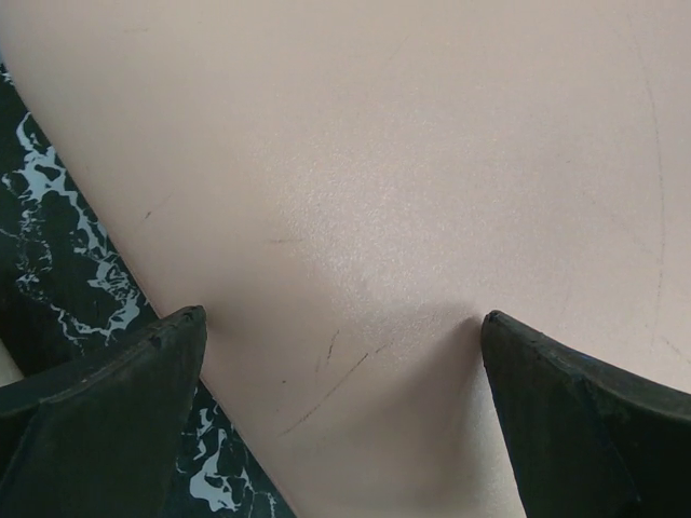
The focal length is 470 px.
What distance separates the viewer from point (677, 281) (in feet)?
0.568

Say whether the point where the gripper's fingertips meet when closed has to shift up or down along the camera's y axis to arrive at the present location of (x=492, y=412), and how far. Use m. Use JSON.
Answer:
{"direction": "down", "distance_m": 0.032}

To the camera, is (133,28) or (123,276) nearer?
(133,28)

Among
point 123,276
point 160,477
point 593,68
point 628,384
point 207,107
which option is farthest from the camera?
point 123,276

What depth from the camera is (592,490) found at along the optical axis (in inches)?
3.23

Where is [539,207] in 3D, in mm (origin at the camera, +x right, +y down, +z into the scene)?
(69, -18, 166)

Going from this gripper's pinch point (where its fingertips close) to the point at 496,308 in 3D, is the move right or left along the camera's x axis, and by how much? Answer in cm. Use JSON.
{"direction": "right", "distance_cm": 5.2}

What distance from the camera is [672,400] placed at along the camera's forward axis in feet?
0.253

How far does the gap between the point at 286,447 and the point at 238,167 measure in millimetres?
92

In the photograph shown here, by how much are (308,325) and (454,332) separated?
0.048 m

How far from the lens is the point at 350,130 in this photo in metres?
0.154

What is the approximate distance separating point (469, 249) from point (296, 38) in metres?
0.091

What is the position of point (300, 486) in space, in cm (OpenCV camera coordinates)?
(-1.5, 7.6, 15.6)

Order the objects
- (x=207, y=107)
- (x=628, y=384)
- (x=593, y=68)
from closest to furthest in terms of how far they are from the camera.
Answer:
(x=628, y=384) → (x=207, y=107) → (x=593, y=68)

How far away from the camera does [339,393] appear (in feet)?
0.487

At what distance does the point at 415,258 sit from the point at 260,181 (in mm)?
56

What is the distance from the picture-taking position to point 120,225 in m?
0.154

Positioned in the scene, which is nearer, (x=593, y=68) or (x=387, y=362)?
(x=387, y=362)

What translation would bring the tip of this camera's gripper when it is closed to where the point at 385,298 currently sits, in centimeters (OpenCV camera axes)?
(1.4, -0.6, 0.1)

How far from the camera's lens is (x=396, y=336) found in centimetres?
15.0

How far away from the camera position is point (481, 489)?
154mm

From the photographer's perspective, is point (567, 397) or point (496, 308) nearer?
point (567, 397)

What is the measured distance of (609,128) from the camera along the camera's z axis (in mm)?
179

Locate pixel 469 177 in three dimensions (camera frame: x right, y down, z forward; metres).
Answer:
(0.043, -0.028, 0.161)

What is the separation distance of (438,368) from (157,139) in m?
0.116

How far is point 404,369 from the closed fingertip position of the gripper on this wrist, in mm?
26
